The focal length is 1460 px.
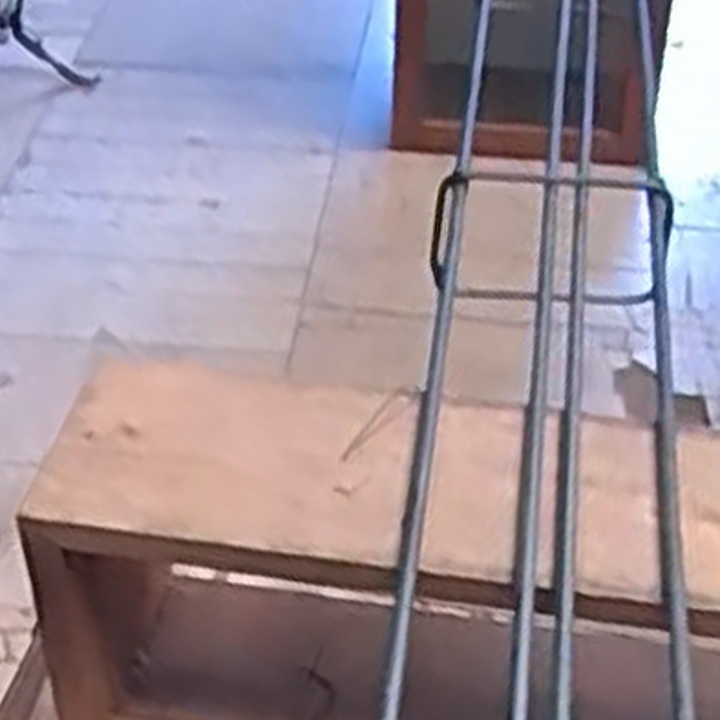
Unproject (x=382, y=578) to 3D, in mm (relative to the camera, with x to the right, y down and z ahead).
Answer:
(9, 82, 542)

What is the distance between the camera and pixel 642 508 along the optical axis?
1.868 feet

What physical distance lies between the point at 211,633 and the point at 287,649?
0.131 feet

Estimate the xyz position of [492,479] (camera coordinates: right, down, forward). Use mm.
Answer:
(54, 49, 589)

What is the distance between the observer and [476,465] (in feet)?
1.944

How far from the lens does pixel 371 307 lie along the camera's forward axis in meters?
2.468

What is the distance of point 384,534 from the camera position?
0.557m

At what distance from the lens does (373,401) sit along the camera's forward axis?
0.618 meters

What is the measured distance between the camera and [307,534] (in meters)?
0.556

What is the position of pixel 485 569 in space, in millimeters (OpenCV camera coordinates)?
(47, 78, 542)

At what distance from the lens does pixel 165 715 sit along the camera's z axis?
2.098ft

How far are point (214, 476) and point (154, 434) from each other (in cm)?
3.8

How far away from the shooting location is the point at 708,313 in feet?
8.461

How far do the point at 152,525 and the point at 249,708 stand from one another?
0.427ft

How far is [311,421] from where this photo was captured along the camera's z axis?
1.983ft
